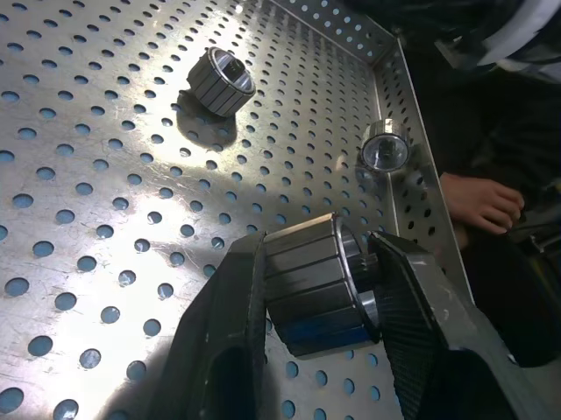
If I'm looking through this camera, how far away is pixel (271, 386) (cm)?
Around 13.4 cm.
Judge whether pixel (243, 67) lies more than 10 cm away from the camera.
yes
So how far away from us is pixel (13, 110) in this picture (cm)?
I'd say 14.6 cm.
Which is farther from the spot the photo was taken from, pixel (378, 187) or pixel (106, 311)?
Pixel (378, 187) is the more distant one.
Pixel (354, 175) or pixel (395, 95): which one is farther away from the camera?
Pixel (395, 95), it's more distant.
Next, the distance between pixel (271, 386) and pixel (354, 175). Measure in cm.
I'd say 16.3 cm.
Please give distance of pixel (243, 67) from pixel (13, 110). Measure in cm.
Roughly 12.0 cm.
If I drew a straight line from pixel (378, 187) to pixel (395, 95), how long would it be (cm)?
Looks like 12.7 cm.
